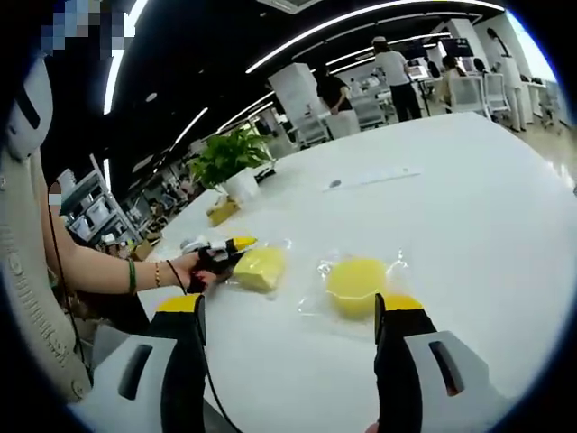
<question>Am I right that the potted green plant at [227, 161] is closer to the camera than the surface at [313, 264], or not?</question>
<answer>Nope</answer>
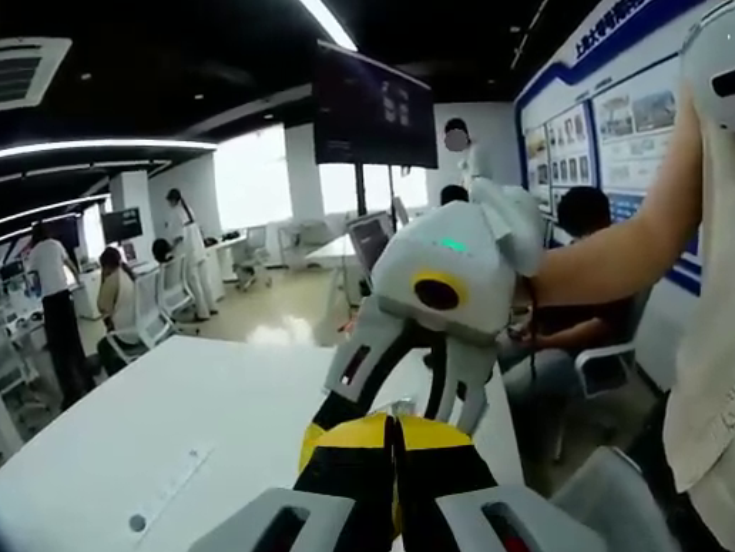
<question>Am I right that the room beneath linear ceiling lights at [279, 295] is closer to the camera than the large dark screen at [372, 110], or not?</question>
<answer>Nope</answer>
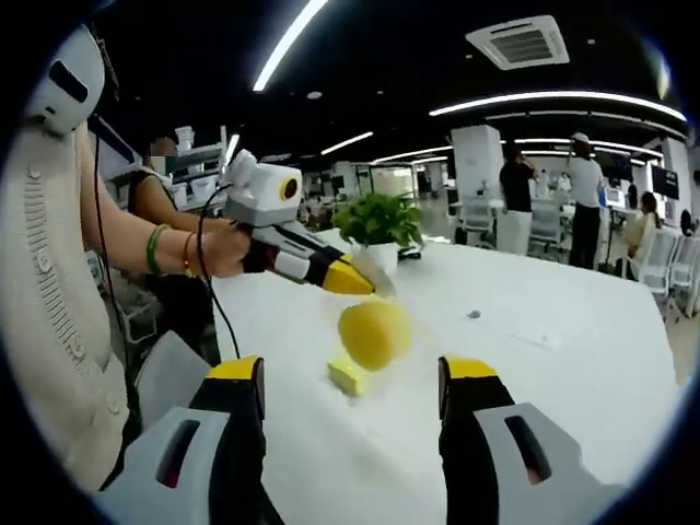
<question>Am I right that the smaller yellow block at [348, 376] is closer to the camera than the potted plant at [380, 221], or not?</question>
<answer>Yep</answer>
